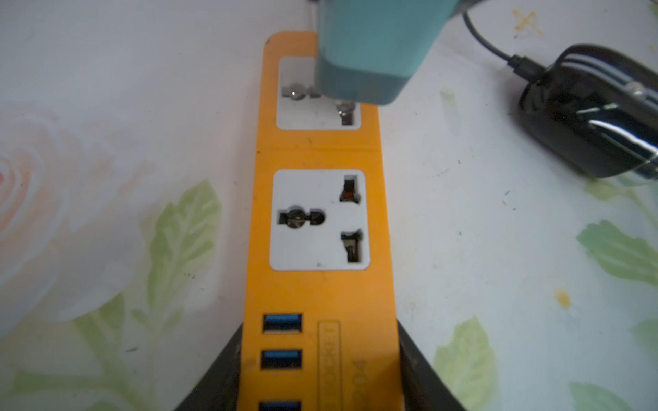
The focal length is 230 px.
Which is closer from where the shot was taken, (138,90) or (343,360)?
(343,360)

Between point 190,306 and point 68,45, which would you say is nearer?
point 190,306

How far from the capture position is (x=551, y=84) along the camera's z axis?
126mm

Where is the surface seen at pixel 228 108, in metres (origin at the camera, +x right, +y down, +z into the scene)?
(-0.050, -0.046, 0.125)

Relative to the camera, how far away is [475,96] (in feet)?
0.467

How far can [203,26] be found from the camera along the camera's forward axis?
0.138 m

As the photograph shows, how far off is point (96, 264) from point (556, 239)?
0.223 meters

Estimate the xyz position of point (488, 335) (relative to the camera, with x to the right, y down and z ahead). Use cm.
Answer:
(7.7, 5.9, 10.6)

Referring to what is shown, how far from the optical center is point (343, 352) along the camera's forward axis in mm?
72

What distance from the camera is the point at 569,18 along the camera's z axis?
6.69 inches

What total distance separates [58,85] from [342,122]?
150 mm

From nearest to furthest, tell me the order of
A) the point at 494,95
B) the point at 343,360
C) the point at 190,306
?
the point at 343,360
the point at 190,306
the point at 494,95

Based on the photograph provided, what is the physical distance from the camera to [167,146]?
116 millimetres

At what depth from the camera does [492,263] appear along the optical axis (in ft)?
0.379

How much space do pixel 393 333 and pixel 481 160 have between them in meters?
0.108

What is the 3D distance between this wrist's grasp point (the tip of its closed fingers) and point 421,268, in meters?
0.054

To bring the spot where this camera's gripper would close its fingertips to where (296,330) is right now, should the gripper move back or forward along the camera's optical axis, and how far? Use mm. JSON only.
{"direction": "back", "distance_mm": 22}

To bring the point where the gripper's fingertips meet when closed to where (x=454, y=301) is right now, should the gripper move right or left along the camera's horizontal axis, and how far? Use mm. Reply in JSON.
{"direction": "right", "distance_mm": 62}

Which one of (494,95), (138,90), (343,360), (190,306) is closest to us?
(343,360)

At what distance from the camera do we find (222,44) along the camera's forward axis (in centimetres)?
13.6

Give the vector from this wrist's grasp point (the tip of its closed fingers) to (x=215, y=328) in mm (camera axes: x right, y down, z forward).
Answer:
(-45, 0, 2)

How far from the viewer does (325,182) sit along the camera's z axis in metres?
0.087

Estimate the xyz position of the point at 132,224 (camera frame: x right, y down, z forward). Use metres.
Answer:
(-0.086, 0.011, 0.105)

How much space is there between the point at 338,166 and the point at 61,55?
0.536 feet

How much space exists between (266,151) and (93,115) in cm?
10.1
